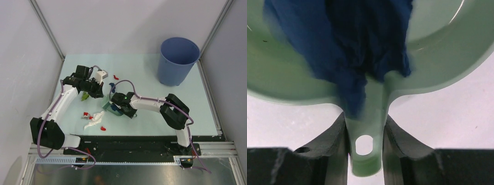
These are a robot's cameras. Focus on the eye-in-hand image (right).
Give the depth of the dark blue wad at pixel [351, 39] relative to the camera.
3.9 inches
Compute the depth of the dustpan at pixel [287, 76] in camera coordinates.
3.9 inches
From the camera's point of view, is the spot at pixel [417, 3] more than 2.4 inches away? Reply YES or NO.
YES
depth from camera for the spot at pixel [440, 39]
4.6 inches
